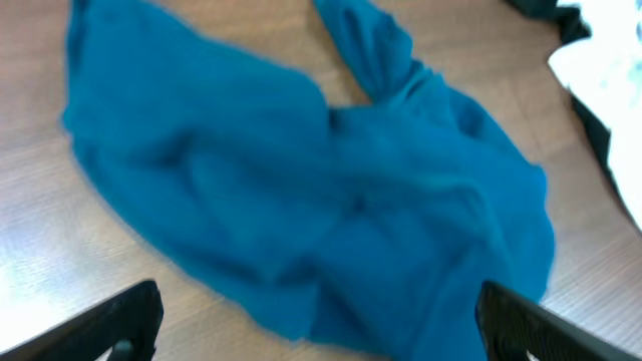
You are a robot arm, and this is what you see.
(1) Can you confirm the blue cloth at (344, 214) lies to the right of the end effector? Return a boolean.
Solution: True
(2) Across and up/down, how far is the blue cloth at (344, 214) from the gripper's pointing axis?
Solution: 0.017 m right and 0.055 m down.
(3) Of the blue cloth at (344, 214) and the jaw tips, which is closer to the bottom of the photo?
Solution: The jaw tips.
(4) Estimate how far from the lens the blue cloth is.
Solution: Around 0.239 m.
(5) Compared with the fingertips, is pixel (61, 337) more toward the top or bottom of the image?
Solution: Bottom.
